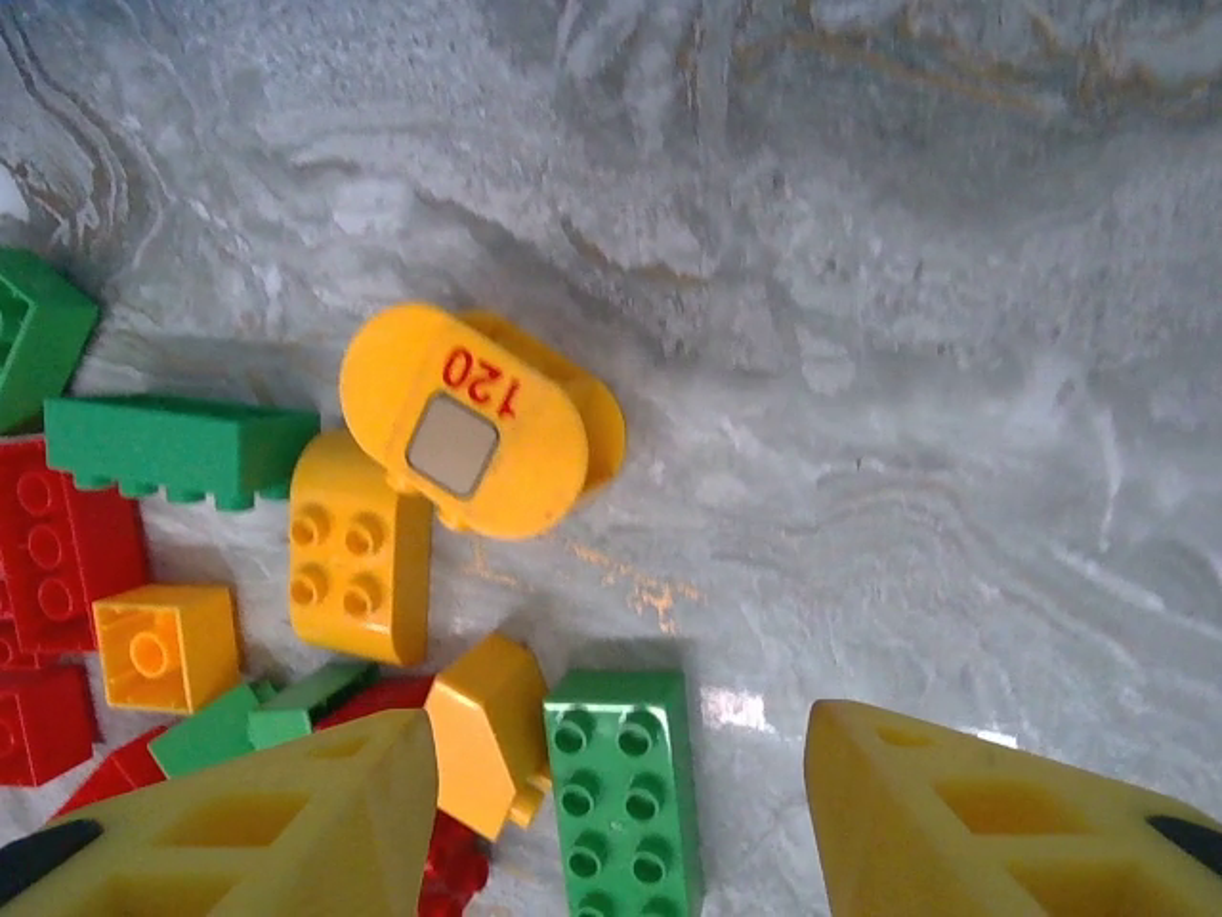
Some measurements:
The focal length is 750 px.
The yellow lego @ [478, 419] lies, in relation to the red lego @ [48, 726], on the right side of it in the image.
To place the yellow brick @ [358, 535] at the red lego @ [48, 726], the robot would have to move it horizontally to the left in the image.
The vertical direction in the picture that takes the red lego @ [48, 726] to the yellow lego @ [478, 419] is up.
